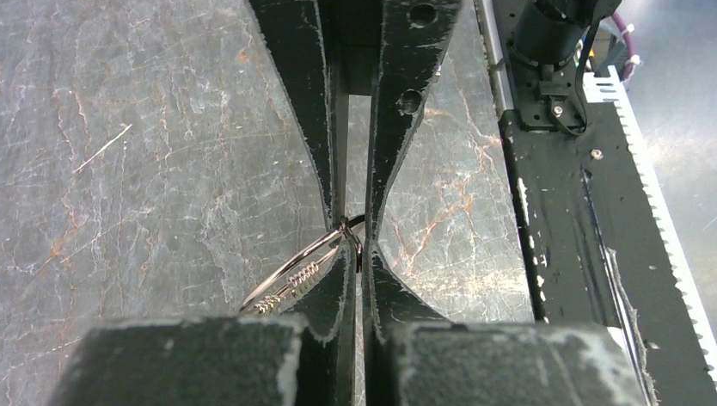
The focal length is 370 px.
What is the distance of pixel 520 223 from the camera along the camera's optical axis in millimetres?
328

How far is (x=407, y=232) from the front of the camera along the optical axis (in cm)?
32.3

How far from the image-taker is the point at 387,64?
11.6 centimetres

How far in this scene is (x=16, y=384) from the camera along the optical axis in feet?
0.928

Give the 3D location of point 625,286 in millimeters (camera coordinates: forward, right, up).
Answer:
(296, 217, -68)

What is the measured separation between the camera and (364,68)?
0.157 m

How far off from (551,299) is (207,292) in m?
0.280

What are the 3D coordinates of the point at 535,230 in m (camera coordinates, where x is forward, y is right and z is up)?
(0.319, 0.154, -0.024)

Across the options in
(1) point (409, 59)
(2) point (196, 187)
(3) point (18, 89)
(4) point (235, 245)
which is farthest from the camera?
(3) point (18, 89)

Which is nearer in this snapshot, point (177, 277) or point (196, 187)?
point (177, 277)

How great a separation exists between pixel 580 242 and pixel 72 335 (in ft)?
1.389

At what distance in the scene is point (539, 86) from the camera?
1.183 feet

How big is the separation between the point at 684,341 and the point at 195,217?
1.345 feet

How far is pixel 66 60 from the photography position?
0.413m

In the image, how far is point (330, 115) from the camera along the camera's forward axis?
0.134m

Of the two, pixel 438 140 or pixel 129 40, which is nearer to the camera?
pixel 438 140

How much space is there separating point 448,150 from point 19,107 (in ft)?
1.444

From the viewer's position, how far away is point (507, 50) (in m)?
0.389

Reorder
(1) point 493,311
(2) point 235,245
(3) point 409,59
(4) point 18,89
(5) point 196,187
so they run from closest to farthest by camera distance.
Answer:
(3) point 409,59 → (1) point 493,311 → (2) point 235,245 → (5) point 196,187 → (4) point 18,89

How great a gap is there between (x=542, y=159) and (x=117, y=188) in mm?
399

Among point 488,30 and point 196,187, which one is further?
point 488,30

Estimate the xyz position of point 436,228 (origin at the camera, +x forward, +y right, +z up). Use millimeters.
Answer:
(324, 68, -22)

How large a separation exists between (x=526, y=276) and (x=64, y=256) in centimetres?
39.4
